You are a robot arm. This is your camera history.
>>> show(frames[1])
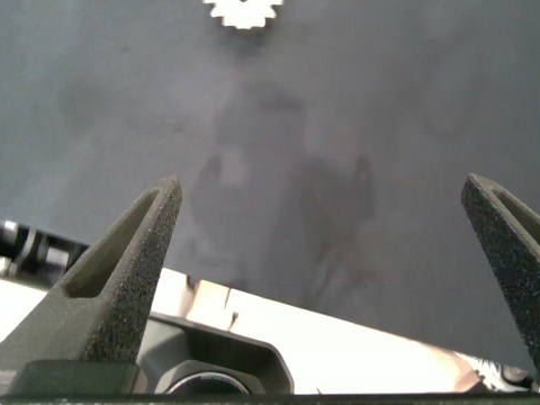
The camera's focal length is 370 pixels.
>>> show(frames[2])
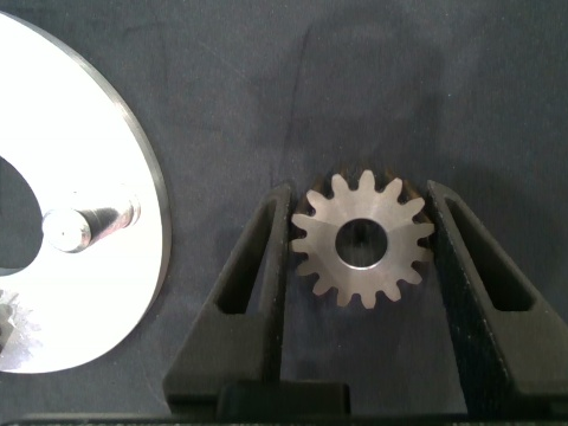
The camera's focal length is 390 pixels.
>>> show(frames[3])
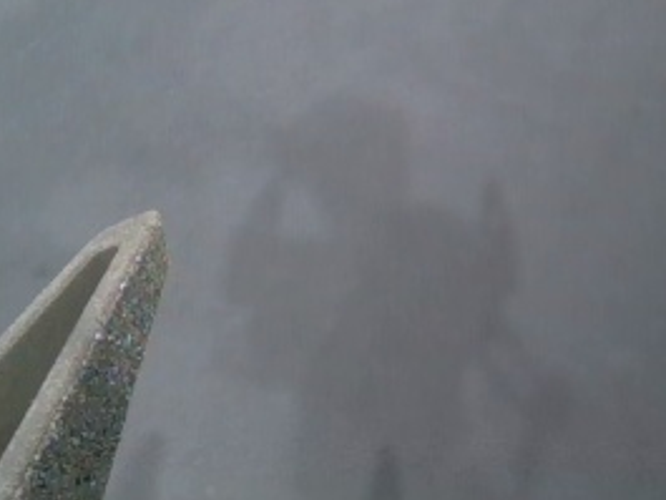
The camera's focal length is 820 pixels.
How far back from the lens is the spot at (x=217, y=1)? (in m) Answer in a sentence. I'd estimate 0.39 metres.
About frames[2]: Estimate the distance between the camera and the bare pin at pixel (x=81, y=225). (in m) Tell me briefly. Looks like 0.11 metres.
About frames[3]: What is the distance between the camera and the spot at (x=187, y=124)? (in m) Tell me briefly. Looks like 0.37 metres.
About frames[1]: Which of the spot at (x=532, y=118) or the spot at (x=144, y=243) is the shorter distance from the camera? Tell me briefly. The spot at (x=144, y=243), it seems.
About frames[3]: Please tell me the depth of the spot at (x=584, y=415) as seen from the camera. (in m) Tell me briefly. Maybe 0.38 metres.
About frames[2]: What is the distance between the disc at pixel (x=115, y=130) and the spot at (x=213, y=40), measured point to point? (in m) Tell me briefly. Approximately 0.04 metres.
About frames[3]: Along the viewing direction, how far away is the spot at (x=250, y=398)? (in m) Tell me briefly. Approximately 0.35 metres.
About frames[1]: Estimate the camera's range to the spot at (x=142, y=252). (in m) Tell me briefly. 0.09 metres, roughly.
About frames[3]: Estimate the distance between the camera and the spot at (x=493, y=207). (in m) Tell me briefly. 0.39 metres, roughly.
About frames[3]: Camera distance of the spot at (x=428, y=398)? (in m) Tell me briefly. Estimated at 0.36 metres.
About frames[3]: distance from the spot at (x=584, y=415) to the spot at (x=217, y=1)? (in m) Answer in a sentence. That's roughly 0.26 metres.
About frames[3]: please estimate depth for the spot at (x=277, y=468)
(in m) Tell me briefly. 0.35 metres, roughly.
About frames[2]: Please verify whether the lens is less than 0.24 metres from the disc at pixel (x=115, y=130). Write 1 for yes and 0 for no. 1
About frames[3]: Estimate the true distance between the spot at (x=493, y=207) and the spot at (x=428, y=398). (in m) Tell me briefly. Straight line: 0.10 metres.
